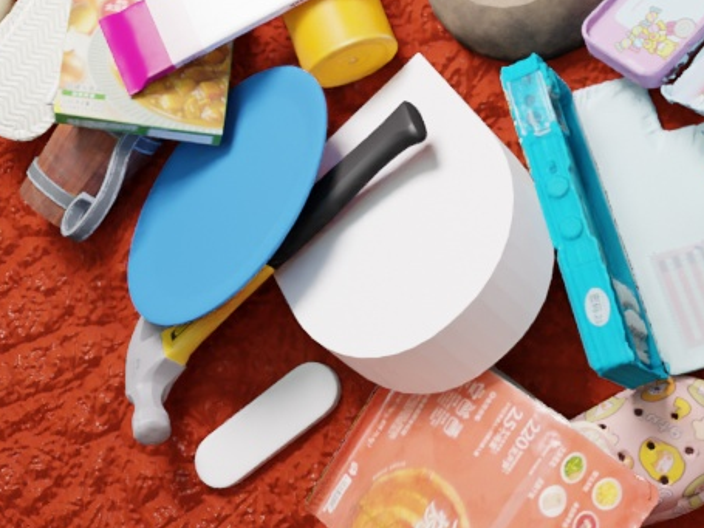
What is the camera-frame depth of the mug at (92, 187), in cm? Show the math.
Opposite edges: (145, 137), (69, 239)
Actual size parallel to the image plane: about 10.3 cm
Size in the image = sqrt((145 - 69)^2 + (239 - 137)^2) = 127 px
Focal length: about 1420 px
Distance = focal length * actual size / size in the image = 1420 * 10.3 / 127 = 115.2 cm
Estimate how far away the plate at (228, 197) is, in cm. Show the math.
Opposite edges: (304, 71), (148, 321)
Actual size parallel to the image plane: about 22.6 cm
Size in the image = sqrt((304 - 148)^2 + (321 - 71)^2) = 295 px
Distance = focal length * actual size / size in the image = 1420 * 22.6 / 295 = 108.8 cm
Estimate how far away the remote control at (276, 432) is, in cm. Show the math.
Opposite edges: (199, 479), (335, 373)
Actual size parallel to the image plane: about 13.5 cm
Size in the image = sqrt((335 - 199)^2 + (479 - 373)^2) = 172 px
Distance = focal length * actual size / size in the image = 1420 * 13.5 / 172 = 111.5 cm
